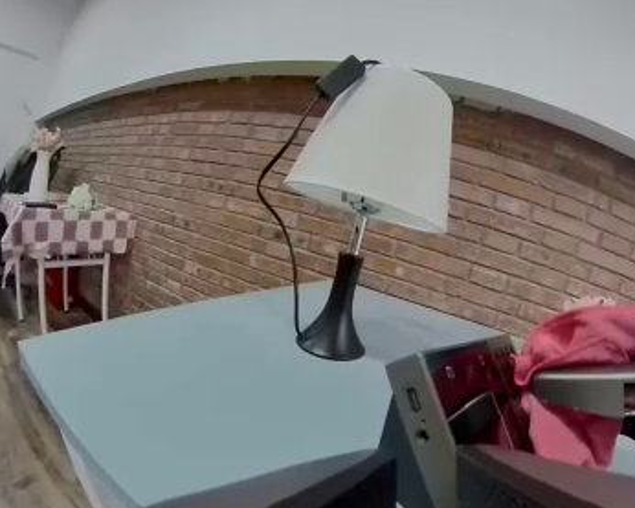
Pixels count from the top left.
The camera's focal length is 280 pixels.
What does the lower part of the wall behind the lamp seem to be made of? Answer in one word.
Brick
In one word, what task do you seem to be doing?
Cleaning
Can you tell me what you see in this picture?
A lamp with a white shade and a black base stands on a light blue tabletop in front of a brick wall, with a pink cloth by the gripper on the right and a table with a checkered cloth in the background.
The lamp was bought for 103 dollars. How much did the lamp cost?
The lamp cost 103 dollars.
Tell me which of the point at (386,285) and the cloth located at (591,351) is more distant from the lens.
point at (386,285)
